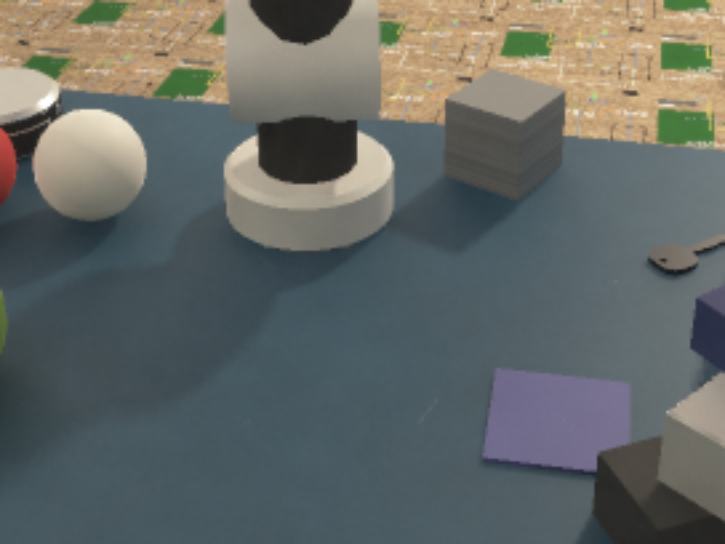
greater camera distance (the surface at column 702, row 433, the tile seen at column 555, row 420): tile seen at column 555, row 420
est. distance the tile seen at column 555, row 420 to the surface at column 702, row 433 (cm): 11.4
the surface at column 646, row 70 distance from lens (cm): 235.0
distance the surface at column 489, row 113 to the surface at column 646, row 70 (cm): 170.8
